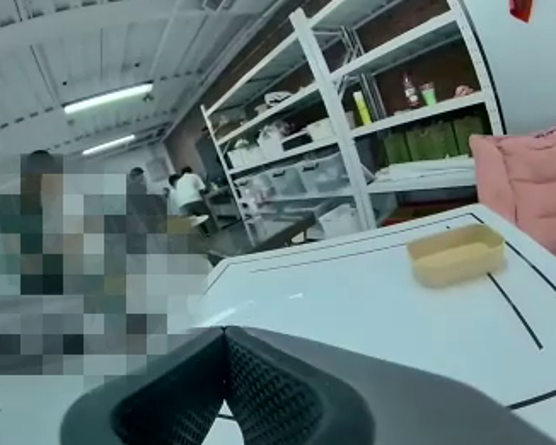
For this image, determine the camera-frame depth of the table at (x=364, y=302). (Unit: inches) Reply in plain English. The distance between the lens and the table at (x=364, y=302) is 18.6 in.
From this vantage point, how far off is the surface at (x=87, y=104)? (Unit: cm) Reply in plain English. The distance between the lens and the surface at (x=87, y=104) is 248.4 cm.
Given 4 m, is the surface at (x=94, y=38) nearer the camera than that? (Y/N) Y
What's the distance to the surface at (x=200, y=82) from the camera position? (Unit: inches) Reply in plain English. The depth of the surface at (x=200, y=82) is 165.8 in.
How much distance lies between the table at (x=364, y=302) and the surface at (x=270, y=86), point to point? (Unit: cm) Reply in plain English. The direct distance between the table at (x=364, y=302) and the surface at (x=270, y=86) works out to 314.0 cm.
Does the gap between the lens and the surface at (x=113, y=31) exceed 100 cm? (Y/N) Y
